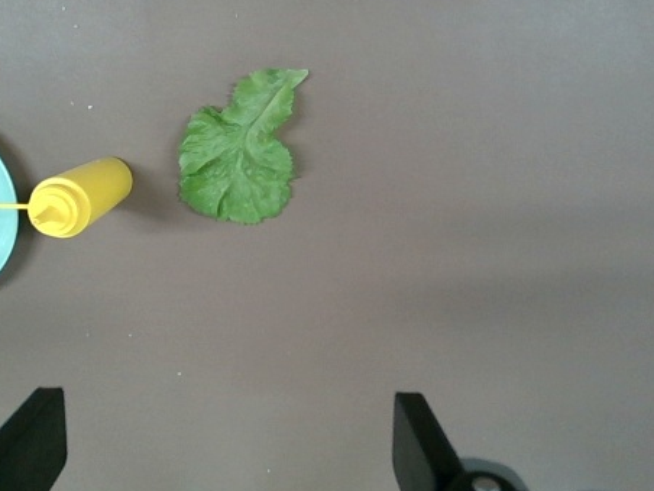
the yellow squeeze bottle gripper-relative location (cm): left: 13.8, up: 3.1, forward: 26.3
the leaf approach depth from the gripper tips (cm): 39.4
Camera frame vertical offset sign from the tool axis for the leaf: up
